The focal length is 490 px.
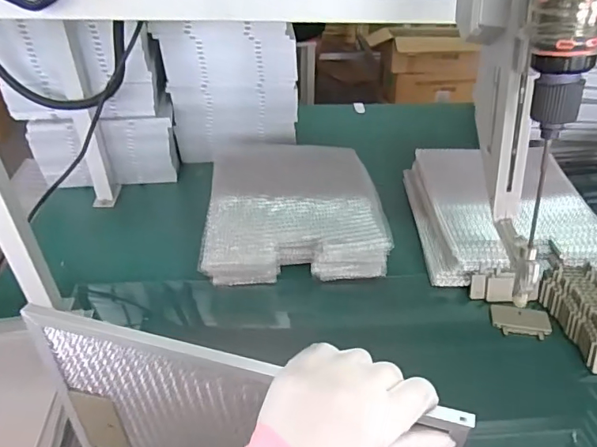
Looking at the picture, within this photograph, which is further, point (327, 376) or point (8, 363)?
point (8, 363)

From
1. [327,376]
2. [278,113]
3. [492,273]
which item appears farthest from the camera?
[278,113]

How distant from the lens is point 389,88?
2637mm

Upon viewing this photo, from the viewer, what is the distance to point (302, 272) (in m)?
0.83

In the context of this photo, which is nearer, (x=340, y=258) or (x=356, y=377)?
(x=356, y=377)

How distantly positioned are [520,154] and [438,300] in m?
0.52

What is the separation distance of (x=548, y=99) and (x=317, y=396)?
0.22m

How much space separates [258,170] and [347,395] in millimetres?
654

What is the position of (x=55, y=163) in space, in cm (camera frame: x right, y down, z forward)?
(-47.0, -11.3, 97.9)

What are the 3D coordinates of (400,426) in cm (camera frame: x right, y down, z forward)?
(6.1, 12.1, 27.9)

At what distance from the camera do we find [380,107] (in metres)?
1.31

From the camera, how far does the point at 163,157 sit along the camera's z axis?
0.98 m

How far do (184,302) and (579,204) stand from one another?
840mm

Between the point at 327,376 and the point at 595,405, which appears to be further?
the point at 595,405

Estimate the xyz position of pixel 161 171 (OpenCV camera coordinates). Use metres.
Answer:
(-0.272, -0.101, 0.997)

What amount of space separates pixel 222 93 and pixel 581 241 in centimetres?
71.2

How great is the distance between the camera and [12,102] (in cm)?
90.1

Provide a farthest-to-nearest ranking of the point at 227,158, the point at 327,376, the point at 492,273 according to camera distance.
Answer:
1. the point at 227,158
2. the point at 492,273
3. the point at 327,376

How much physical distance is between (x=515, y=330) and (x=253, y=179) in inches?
19.57

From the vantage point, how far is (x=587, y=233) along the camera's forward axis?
2.574 ft

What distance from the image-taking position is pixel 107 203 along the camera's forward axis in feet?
3.18

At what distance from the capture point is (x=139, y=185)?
3.364 feet

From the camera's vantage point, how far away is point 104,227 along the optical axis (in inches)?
40.74
